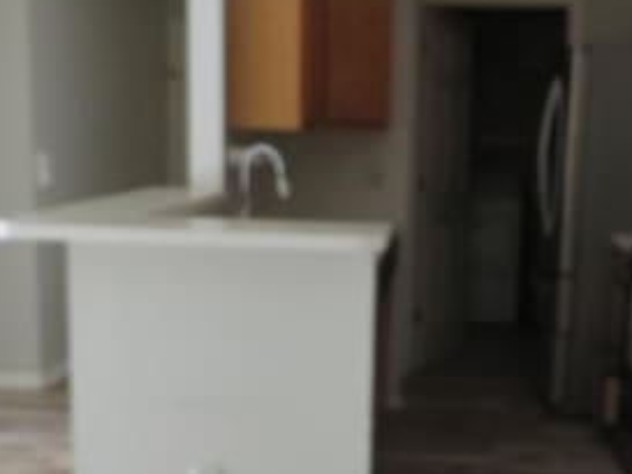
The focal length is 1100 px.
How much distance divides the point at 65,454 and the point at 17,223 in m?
1.96

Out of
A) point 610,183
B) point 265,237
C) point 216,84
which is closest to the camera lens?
point 265,237

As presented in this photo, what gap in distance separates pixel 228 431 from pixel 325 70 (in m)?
2.14

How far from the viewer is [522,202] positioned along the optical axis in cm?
771

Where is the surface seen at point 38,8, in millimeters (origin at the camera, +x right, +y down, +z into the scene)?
(-1319, -1083, 5463)

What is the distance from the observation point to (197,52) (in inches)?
166

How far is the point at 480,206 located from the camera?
25.2 ft

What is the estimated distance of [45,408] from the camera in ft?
16.8

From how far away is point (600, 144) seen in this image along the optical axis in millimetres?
5042

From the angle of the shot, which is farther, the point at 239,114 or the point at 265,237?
the point at 239,114

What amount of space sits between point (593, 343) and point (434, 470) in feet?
4.27

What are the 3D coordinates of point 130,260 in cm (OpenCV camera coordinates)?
(-48, 6, 289)

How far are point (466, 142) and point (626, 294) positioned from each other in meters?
2.61

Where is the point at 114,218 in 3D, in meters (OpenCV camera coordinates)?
(-0.52, -0.04, 2.91)

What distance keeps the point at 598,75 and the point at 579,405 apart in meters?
1.55

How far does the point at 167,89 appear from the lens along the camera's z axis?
7.38 m

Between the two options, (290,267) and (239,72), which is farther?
(239,72)

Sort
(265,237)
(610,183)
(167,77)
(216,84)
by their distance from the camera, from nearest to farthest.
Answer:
1. (265,237)
2. (216,84)
3. (610,183)
4. (167,77)

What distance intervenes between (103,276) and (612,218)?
2.90 m

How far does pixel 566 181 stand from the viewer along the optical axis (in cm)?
512

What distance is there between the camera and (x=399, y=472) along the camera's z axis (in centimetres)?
425

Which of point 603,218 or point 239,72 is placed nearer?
point 239,72

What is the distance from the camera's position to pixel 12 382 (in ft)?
18.0
